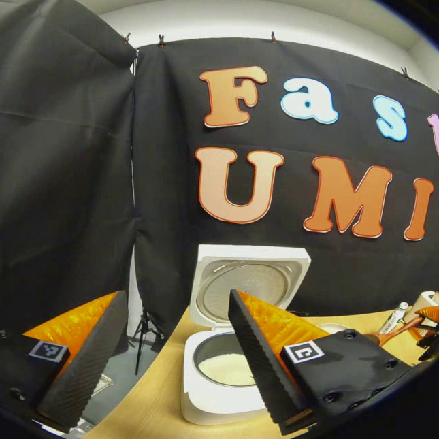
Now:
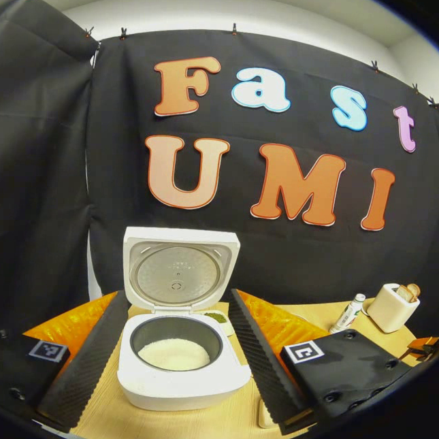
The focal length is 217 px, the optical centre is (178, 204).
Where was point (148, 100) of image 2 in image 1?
[196, 110]
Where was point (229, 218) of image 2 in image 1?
[281, 232]
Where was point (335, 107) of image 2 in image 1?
[379, 117]
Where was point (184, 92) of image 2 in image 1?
[234, 103]
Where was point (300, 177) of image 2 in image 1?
[351, 190]
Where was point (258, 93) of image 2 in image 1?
[307, 104]
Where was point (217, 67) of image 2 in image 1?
[264, 77]
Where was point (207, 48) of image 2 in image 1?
[251, 57]
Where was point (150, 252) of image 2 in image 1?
[223, 271]
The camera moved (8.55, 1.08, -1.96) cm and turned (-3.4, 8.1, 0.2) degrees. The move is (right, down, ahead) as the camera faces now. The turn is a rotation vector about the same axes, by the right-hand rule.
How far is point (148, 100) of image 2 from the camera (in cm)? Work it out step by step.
Match in image 1: (196, 110)
Lens distortion: too large to triangulate
Estimated depth ~ 79.2 cm
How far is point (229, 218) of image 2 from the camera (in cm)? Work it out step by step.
Match in image 1: (281, 232)
Lens distortion: too large to triangulate
Estimated depth ~ 79.7 cm
